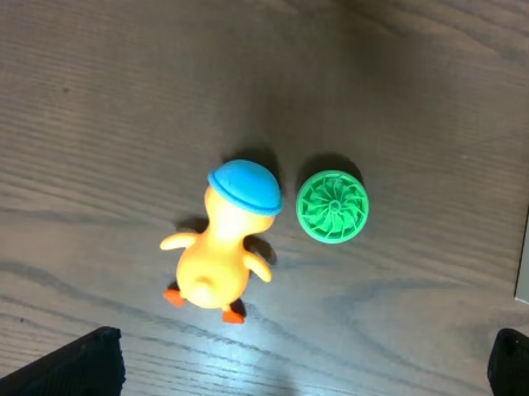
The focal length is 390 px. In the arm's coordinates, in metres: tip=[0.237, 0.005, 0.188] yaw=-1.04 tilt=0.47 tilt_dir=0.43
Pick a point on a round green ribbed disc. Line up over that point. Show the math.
Round green ribbed disc: at (334, 200)
Where the gripper would land: (287, 260)
Offset right in the image ~ 0.033 m
Offset up in the image ~ 0.046 m
Image right, in the arm's axes = (cos(yaw), sin(yaw)) = (cos(-1.04), sin(-1.04)) = (0.506, -0.862)
Image up, in the arm's axes = (-sin(yaw), cos(yaw)) = (0.862, 0.506)
Move = offset right * image right + offset up * image up = 0.033 * (0.506, -0.862) + 0.046 * (0.862, 0.506) = (0.056, -0.005) m
Target = tip + move = (0.237, 0.005) + (0.056, -0.005) = (0.293, 0.000) m
Distance to move = sqrt(0.056**2 + (-0.005)**2) = 0.056 m
Lined up before the move (within 0.02 m)? 0.056 >= 0.02, so no
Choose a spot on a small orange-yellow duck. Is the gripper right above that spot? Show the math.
Small orange-yellow duck: at (218, 264)
Where the gripper would land: (287, 260)
Offset right in the image ~ -0.046 m
Offset up in the image ~ 0.003 m
Image right, in the arm's axes = (cos(yaw), sin(yaw)) = (cos(-1.04), sin(-1.04)) = (0.506, -0.862)
Image up, in the arm's axes = (-sin(yaw), cos(yaw)) = (0.862, 0.506)
Move = offset right * image right + offset up * image up = -0.046 * (0.506, -0.862) + 0.003 * (0.862, 0.506) = (-0.021, 0.041) m
Target = tip + move = (0.237, 0.005) + (-0.021, 0.041) = (0.216, 0.046) m
Distance to move = sqrt((-0.021)**2 + 0.041**2) = 0.046 m
Lined up (within 0.02 m)? 0.046 >= 0.02, so no
